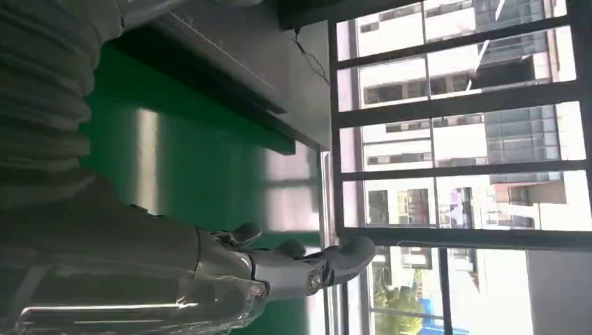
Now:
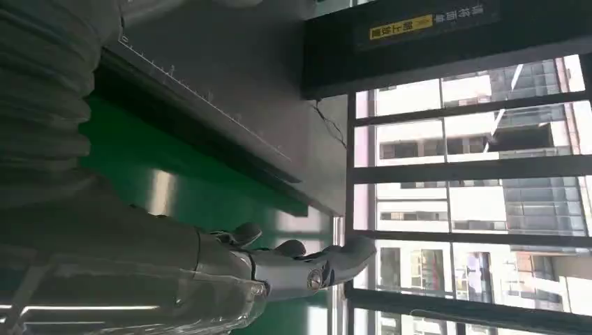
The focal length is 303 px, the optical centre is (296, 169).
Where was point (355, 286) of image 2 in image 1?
[346, 225]
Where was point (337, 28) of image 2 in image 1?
out of view
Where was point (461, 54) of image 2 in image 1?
out of view
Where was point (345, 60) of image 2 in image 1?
out of view
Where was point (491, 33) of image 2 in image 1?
out of view
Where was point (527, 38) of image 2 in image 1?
out of view
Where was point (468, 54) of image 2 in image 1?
out of view
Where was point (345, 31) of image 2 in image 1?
out of view
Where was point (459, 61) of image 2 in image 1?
out of view
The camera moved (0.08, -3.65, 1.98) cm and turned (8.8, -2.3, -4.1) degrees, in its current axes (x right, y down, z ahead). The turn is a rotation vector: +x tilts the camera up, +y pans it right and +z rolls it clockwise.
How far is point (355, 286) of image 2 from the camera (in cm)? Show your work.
In image 1: (346, 225)
Lens distortion: small
With the camera's turn undone = (346, 225) rotated by (-8.8, 2.3, 4.1) degrees = (355, 280)
Parallax in y = 280 - 286 = -6 px, too small to triangulate
Depth: about 293.6 cm
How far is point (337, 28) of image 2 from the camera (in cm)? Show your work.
In image 1: out of view, so can't triangulate
Depth: about 51.4 cm
